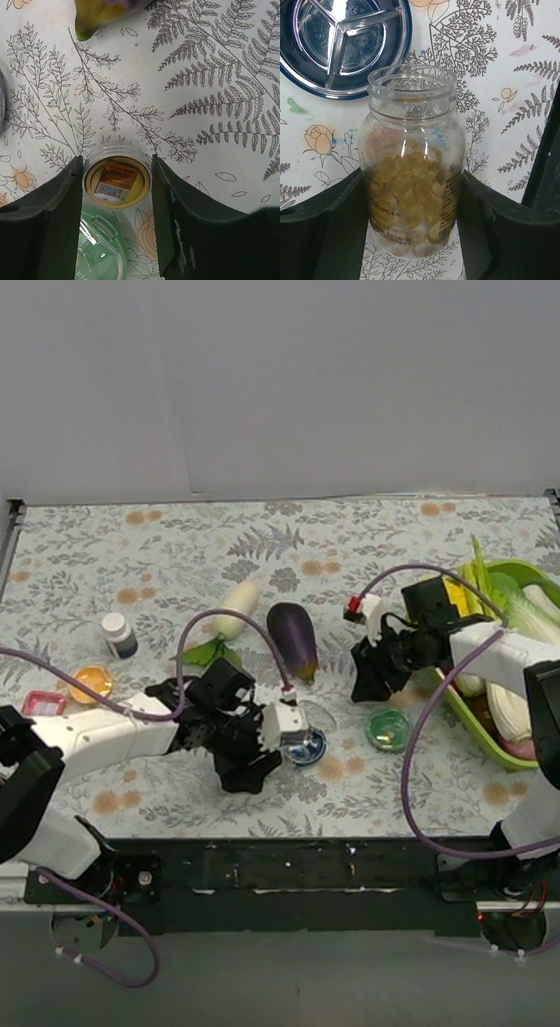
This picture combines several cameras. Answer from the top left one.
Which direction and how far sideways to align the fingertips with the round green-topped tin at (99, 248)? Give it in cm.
left 1.3

